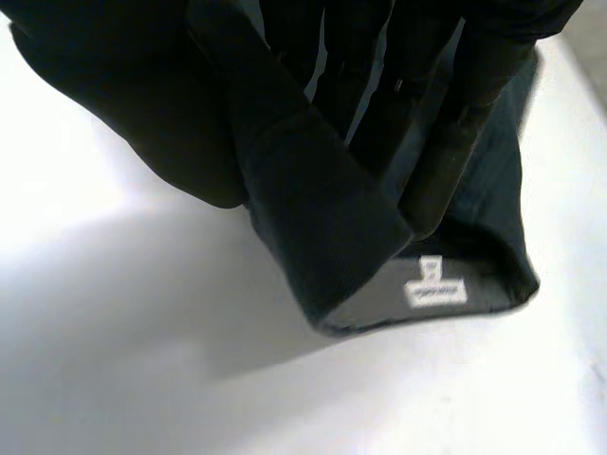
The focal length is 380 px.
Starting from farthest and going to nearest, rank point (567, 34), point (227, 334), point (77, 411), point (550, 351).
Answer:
point (567, 34) → point (550, 351) → point (227, 334) → point (77, 411)

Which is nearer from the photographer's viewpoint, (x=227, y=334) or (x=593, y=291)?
(x=227, y=334)

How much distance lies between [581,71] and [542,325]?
1.772 ft

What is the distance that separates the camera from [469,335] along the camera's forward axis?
0.279 meters

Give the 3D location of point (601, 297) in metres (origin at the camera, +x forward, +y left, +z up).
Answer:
(0.391, -0.319, -0.077)

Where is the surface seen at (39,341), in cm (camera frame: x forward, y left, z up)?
(16.0, 11.3, -5.1)

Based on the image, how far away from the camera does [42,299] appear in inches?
6.52

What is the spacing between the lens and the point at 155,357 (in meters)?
0.177

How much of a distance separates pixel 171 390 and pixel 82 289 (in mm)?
63

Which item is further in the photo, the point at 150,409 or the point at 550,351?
the point at 550,351

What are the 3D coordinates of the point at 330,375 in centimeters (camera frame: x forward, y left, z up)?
(21.4, -1.7, -8.7)

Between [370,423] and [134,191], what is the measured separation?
0.187m

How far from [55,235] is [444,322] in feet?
0.820

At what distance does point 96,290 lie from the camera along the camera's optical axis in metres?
0.176

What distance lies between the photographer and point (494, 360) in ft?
0.926

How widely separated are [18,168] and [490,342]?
0.326 metres

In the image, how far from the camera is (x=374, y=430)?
21.4cm

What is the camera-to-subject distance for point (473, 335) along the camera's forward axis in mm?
281

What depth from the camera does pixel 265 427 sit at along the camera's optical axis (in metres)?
0.187

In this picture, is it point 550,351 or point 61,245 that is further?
point 550,351

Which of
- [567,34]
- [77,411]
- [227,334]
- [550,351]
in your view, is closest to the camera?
[77,411]

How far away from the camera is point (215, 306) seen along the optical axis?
0.197 m

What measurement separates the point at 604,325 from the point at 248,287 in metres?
0.380
